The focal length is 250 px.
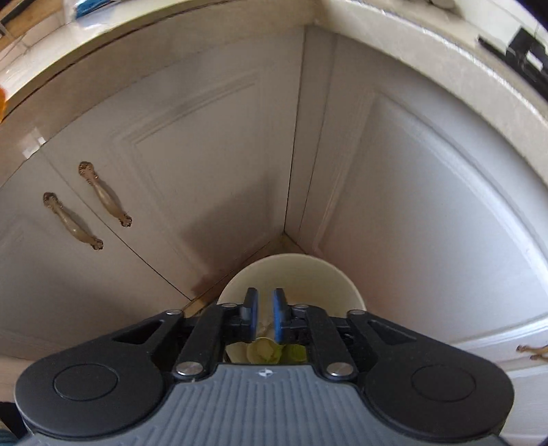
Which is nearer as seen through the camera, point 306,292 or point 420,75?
point 420,75

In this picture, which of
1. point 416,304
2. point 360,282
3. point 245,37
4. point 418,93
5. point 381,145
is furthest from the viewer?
point 360,282

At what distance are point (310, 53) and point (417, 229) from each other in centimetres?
32.5

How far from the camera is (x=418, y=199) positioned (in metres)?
0.33

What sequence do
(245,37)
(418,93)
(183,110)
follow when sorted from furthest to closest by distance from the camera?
1. (183,110)
2. (418,93)
3. (245,37)

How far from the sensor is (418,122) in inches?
10.09

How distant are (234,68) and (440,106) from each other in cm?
25.7

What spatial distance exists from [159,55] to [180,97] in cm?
11.2

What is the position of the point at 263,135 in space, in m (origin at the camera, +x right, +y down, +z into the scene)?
(-0.002, -0.173, 0.424)

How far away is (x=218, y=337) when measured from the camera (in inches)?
2.90

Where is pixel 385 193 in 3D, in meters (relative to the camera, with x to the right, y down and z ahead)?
(0.199, -0.068, 0.386)

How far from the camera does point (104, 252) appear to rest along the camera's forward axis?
34.4 centimetres

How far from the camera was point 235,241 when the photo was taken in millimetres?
657

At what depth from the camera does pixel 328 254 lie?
693 millimetres

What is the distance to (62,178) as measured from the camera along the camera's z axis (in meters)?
0.21

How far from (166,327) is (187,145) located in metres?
0.30

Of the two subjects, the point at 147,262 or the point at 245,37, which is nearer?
the point at 245,37

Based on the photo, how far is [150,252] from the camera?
1.418 ft

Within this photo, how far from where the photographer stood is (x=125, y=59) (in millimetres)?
137

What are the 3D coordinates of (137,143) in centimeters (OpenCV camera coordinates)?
(-15.4, -11.0, 26.6)

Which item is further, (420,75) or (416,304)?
(416,304)

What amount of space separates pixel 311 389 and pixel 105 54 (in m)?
0.22

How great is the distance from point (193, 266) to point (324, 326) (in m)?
0.55
